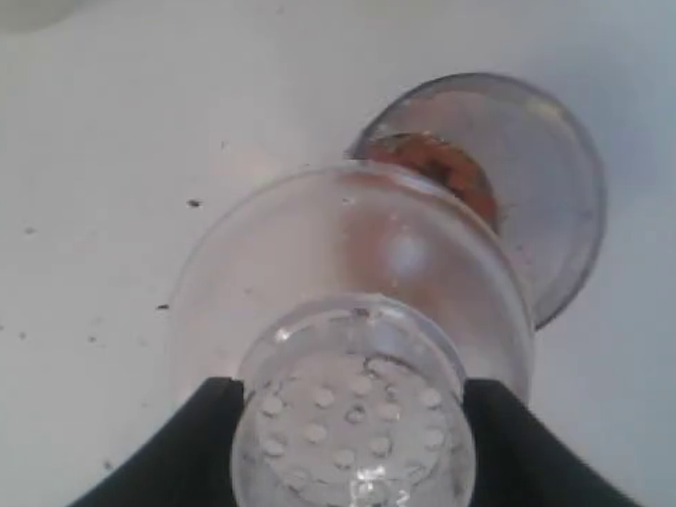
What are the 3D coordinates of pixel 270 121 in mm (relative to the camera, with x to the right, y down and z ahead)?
(-36, -71, 367)

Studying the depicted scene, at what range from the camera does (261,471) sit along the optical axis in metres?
0.091

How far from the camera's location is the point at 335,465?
0.089 meters

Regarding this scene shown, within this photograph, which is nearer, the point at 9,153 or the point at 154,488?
the point at 154,488

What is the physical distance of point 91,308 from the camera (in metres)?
0.353

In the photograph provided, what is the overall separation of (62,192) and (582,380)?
0.962 feet

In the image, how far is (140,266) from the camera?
35.7 centimetres

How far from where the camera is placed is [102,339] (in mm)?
353

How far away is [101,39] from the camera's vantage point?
358mm

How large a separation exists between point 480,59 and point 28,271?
263mm

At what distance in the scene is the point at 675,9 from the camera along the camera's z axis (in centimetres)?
39.2

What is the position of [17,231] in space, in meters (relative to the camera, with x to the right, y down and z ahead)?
(-0.162, -0.011, 0.351)

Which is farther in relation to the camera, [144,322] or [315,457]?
[144,322]

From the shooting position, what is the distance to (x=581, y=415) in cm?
37.8

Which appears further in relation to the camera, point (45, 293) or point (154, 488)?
point (45, 293)

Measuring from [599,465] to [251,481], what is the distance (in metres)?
0.336

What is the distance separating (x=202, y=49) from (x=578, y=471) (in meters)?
0.323

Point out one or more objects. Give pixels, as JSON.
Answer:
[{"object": "clear dome lid", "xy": [357, 266]}]
